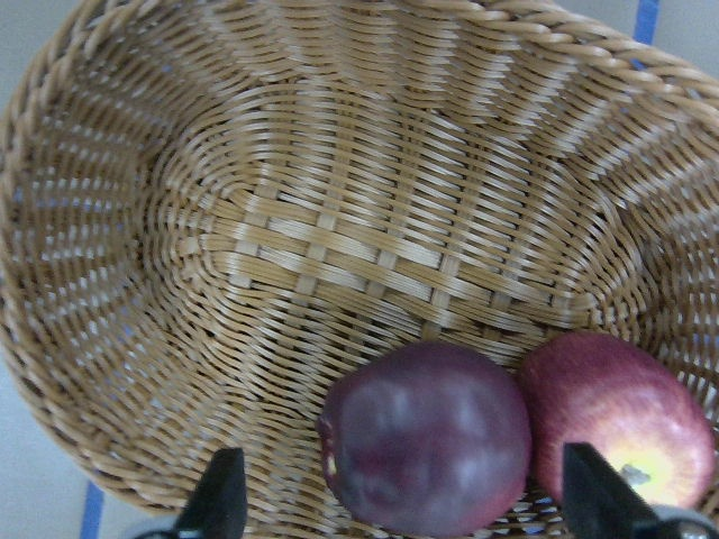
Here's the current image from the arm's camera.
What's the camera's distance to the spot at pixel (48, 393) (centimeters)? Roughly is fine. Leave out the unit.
21
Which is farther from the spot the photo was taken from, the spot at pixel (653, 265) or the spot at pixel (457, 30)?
spot at pixel (653, 265)
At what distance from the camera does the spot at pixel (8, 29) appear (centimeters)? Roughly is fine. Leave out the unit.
26
